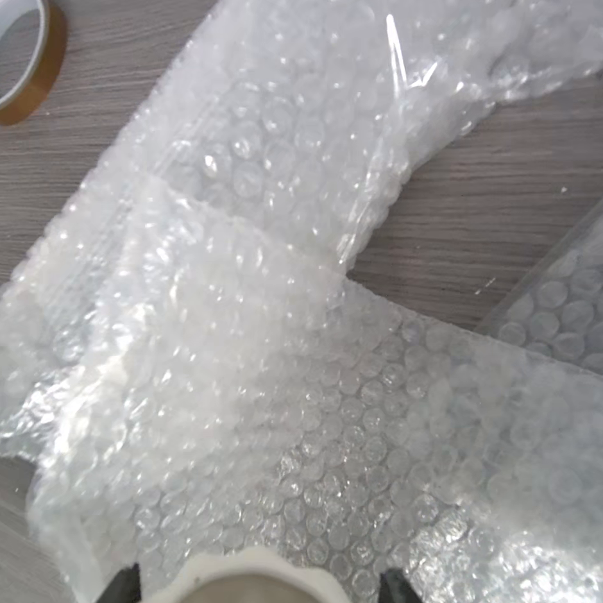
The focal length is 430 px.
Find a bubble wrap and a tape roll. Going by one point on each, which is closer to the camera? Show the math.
Bubble wrap: at (343, 61), depth ≈ 12.3 cm
Tape roll: at (9, 109), depth ≈ 29.6 cm
Comparison: 12.3 < 29.6
Answer: bubble wrap
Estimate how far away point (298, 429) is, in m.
0.173
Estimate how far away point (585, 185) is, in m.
0.153
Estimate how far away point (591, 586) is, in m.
0.134
